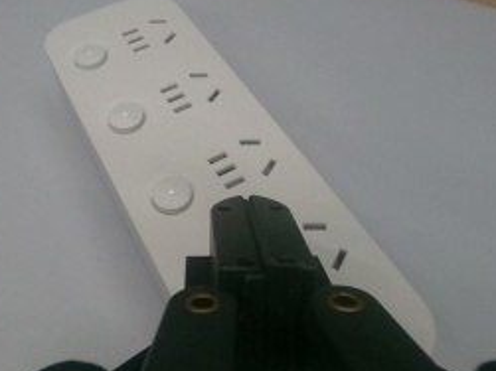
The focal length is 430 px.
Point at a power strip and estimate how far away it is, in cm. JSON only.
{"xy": [192, 147], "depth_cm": 16.7}
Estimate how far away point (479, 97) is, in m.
0.215
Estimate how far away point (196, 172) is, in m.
0.161
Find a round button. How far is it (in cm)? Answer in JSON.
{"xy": [172, 190], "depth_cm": 15.6}
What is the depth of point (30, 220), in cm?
18.9
